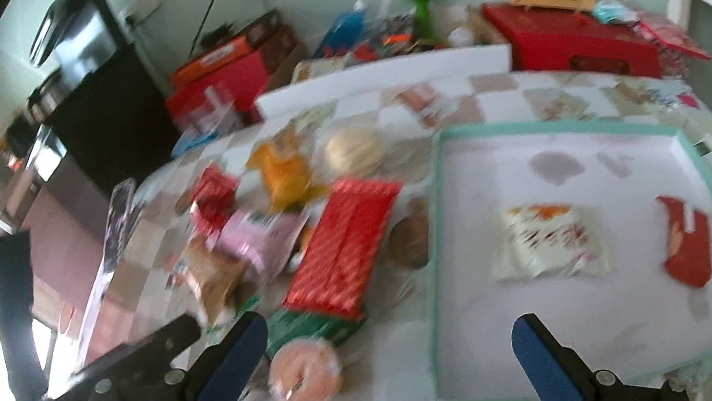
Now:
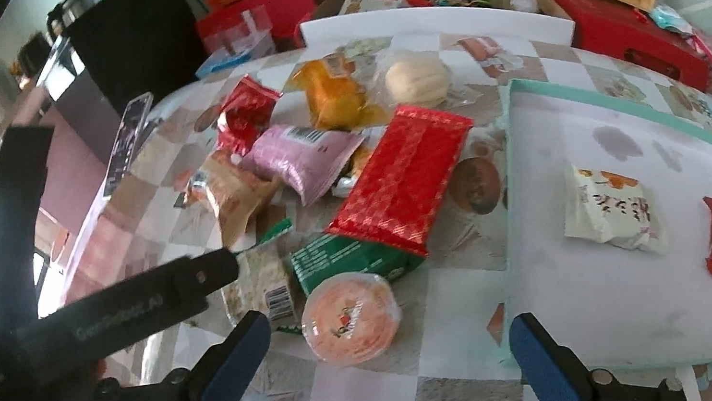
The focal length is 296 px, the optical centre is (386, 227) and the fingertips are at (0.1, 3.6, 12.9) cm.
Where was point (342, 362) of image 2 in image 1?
out of view
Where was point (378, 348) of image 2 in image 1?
[325, 398]
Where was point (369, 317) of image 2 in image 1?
[316, 373]
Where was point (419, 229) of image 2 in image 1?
[352, 296]
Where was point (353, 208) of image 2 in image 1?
[299, 285]
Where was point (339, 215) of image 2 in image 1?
[290, 291]
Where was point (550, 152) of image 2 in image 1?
[482, 195]
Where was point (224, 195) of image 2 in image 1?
[203, 280]
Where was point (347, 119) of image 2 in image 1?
[298, 196]
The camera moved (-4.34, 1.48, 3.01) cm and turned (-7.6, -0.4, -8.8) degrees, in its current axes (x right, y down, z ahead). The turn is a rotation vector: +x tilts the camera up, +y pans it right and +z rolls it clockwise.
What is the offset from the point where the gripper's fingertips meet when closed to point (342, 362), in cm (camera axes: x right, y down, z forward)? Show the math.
Match in image 1: out of view, so can't triangulate
Depth by eye ≈ 12.9 cm
Right of the camera ≈ -2.1 cm
Down from the camera ≈ 6.4 cm
From the fingertips = (right, down, depth) - fingertips = (-2.1, 6.4, 12.9) - (0.1, 3.6, 12.9) = (-2.2, 2.8, 0.0) cm
Between the fingers? no
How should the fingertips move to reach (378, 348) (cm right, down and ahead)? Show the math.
Match in image 1: (325, 398)
Lens distortion: too large to triangulate
Depth by eye ≈ 12.9 cm
Right of the camera ≈ -0.4 cm
Down from the camera ≈ 5.6 cm
From the fingertips = (right, down, depth) - fingertips = (-0.4, 5.6, 12.9) - (0.1, 3.6, 12.9) = (-0.5, 2.0, 0.0) cm
Between the fingers? no
